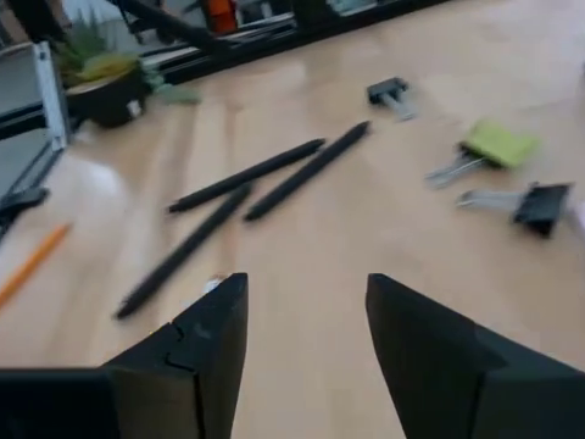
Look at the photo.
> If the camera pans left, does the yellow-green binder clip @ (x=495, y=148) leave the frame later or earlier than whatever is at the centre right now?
earlier
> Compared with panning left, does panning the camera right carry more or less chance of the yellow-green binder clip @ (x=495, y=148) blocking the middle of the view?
more
